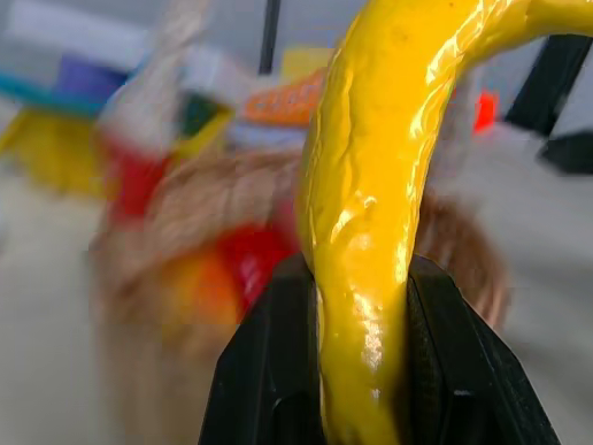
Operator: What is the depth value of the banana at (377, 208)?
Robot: 7.8 cm.
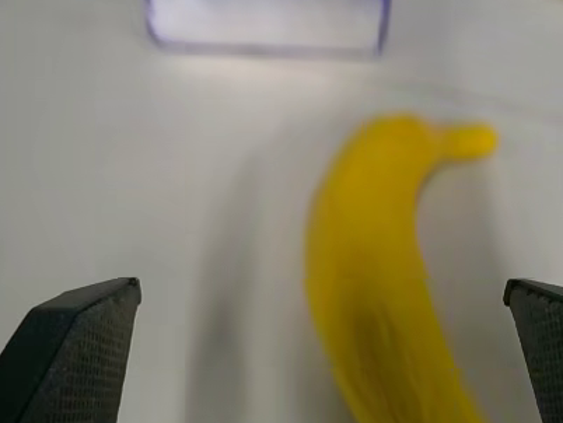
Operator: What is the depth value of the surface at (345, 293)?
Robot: 15.8 cm.
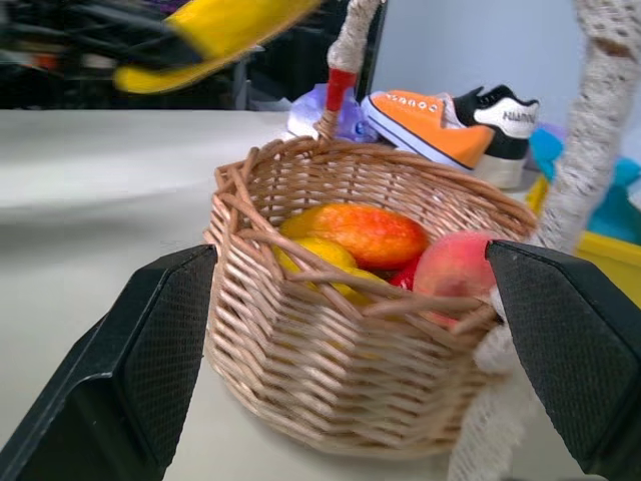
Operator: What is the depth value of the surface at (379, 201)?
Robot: 32.9 cm.
